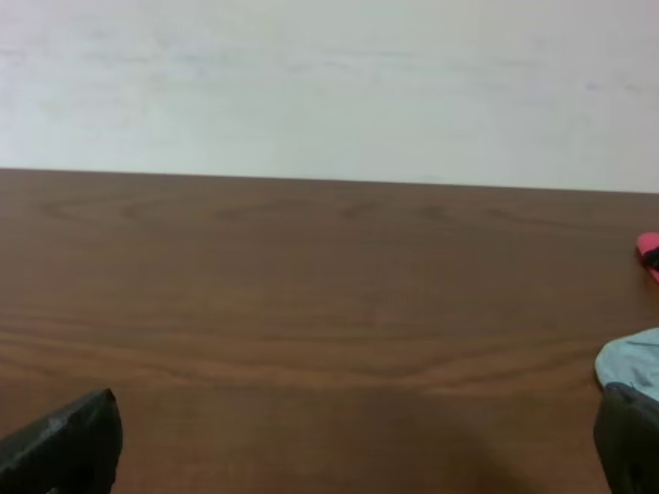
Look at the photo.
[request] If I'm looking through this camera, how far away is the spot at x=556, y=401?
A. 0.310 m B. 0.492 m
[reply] A
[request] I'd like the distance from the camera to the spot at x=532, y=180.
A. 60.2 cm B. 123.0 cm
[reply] A
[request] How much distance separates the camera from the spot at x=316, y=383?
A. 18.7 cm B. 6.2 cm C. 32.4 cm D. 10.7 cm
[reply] C
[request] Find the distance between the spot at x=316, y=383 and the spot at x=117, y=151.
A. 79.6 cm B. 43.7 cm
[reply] B
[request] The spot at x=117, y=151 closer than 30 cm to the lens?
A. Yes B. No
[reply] B
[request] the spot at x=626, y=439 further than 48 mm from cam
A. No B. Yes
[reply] B
